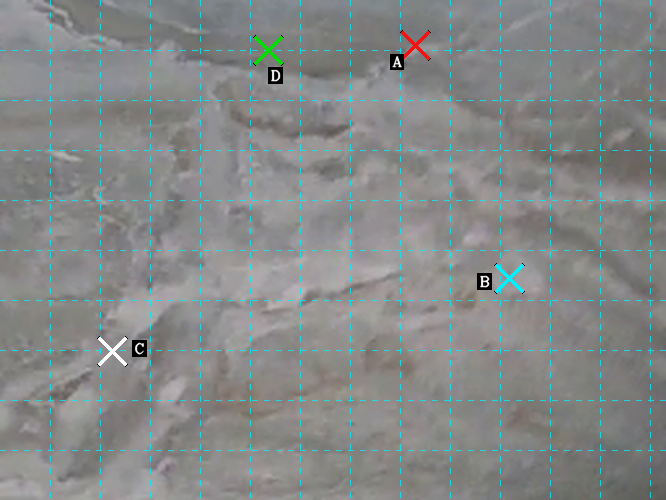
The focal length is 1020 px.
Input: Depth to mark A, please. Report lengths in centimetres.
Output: 40.1 cm
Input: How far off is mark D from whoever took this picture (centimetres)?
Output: 39.2 cm
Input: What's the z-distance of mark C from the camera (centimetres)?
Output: 27.5 cm
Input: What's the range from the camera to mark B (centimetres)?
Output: 30.7 cm
